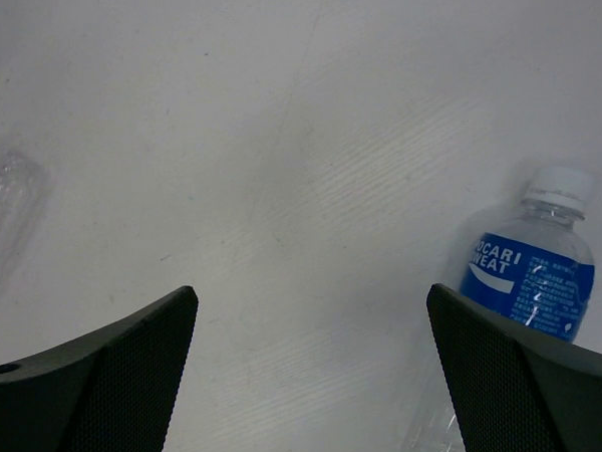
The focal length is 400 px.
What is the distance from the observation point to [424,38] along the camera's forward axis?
0.254 meters

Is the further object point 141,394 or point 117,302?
point 117,302

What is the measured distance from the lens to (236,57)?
29.2 cm

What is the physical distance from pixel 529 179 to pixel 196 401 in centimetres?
28.9

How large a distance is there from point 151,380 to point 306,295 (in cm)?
17.9

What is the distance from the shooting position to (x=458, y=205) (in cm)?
25.1

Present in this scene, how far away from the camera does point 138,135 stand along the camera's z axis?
12.47 inches

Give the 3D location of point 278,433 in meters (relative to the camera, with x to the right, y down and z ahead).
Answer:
(-0.017, 0.155, 0.290)

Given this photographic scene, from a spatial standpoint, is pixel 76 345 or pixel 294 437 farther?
pixel 294 437

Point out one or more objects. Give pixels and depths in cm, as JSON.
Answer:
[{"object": "blue-labelled bottle", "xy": [529, 277], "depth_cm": 18.9}]

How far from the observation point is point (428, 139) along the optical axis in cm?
25.5

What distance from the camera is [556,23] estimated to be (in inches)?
9.17

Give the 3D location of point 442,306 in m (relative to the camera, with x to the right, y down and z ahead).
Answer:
(0.048, 0.027, 0.130)

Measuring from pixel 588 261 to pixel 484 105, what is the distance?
0.365 feet

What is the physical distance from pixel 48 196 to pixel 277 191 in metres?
0.208

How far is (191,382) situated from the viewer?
0.310 meters

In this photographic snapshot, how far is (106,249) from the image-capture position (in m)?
0.329

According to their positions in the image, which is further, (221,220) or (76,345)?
(221,220)
